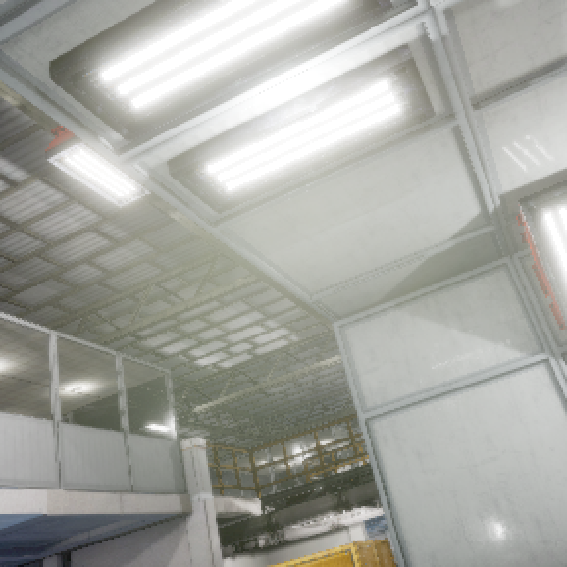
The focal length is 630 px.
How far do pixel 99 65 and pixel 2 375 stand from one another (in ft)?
39.5

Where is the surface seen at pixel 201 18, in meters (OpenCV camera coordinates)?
(-0.39, -1.26, 2.92)

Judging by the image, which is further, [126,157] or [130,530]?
[130,530]

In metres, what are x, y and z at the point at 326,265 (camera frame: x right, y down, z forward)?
(0.40, -0.18, 5.72)

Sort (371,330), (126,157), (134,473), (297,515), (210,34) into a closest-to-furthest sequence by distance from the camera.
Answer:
(210,34)
(126,157)
(371,330)
(134,473)
(297,515)

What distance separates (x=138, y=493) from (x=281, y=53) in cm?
1150

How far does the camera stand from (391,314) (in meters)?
6.68

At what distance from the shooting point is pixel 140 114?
133 inches

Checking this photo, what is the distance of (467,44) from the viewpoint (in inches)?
139

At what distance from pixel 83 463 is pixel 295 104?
396 inches

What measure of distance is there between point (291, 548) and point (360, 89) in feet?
76.7

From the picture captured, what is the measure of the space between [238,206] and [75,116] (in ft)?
4.69

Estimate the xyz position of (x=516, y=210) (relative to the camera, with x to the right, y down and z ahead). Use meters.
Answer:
(2.11, -0.67, 5.56)

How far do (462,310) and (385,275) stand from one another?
901mm

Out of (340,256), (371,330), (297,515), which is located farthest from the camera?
(297,515)

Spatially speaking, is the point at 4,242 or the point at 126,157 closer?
the point at 126,157

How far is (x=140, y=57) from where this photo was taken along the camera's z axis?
302cm

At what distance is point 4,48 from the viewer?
9.58 ft

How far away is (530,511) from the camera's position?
18.3 feet

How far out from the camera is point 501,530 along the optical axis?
5631 millimetres

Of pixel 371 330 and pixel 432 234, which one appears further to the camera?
pixel 371 330

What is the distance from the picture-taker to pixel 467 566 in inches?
223

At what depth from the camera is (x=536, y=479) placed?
222 inches
